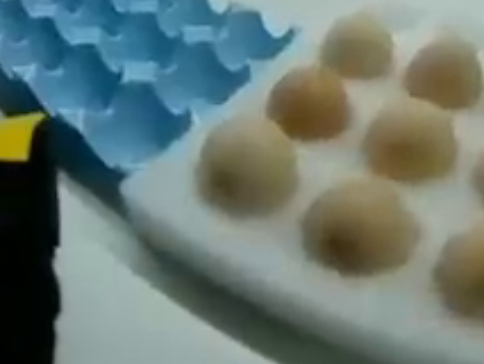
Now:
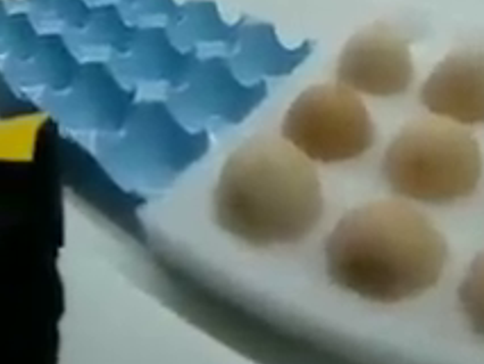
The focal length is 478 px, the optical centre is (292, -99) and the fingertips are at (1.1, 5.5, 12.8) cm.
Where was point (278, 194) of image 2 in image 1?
[257, 172]
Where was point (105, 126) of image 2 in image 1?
[93, 105]
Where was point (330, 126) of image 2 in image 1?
[311, 108]
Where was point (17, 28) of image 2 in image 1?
[11, 11]
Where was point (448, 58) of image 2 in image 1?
[430, 47]
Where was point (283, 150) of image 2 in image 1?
[264, 130]
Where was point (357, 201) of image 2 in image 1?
[334, 180]
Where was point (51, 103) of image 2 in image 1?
[42, 83]
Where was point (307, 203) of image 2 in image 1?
[285, 181]
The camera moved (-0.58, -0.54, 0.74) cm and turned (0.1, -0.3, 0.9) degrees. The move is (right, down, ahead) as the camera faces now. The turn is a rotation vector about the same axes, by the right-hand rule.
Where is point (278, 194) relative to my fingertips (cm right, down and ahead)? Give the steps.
Match in image 1: (257, 172)
Lens distortion: too large to triangulate
Depth by eye ≈ 14.7 cm
Right of the camera ≈ -0.5 cm
Down from the camera ≈ 10.4 cm
From the fingertips = (right, down, depth) - fingertips = (-0.5, 10.4, 14.7) - (1.1, 5.5, 12.8) = (-1.6, 4.9, 1.9) cm
If I closed now, would that point be between the fingertips? no
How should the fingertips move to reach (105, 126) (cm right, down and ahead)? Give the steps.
Match in image 1: (93, 105)
Lens distortion: too large to triangulate
Depth by eye ≈ 21.6 cm
Right of the camera ≈ -9.8 cm
Down from the camera ≈ 11.7 cm
From the fingertips = (right, down, depth) - fingertips = (-9.8, 11.7, 21.6) - (1.1, 5.5, 12.8) = (-10.9, 6.2, 8.8) cm
If I closed now, would that point be between the fingertips? no
